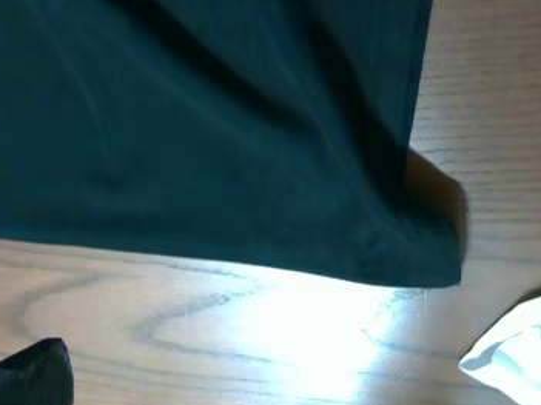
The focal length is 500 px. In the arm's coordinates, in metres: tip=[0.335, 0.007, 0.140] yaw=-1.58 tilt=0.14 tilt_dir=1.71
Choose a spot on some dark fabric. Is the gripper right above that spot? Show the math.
Dark fabric: at (120, 85)
Where the gripper would land: (365, 131)
Offset right in the picture: about -0.120 m
Offset up in the picture: about 0.016 m
Picture right, in the arm's axes = (cos(yaw), sin(yaw)) = (cos(-1.58), sin(-1.58)) = (-0.009, -1.000)
Picture up, in the arm's axes = (-sin(yaw), cos(yaw)) = (1.000, -0.009)
Move = offset right * picture right + offset up * picture up = -0.120 * (-0.009, -1.000) + 0.016 * (1.000, -0.009) = (0.017, 0.120) m
New position = tip + move = (0.335, 0.007) + (0.017, 0.120) = (0.352, 0.127) m
Distance to move = sqrt(0.017^2 + 0.120^2) = 0.121 m
Lined up (within 0.02 m)? 0.121 >= 0.02, so no
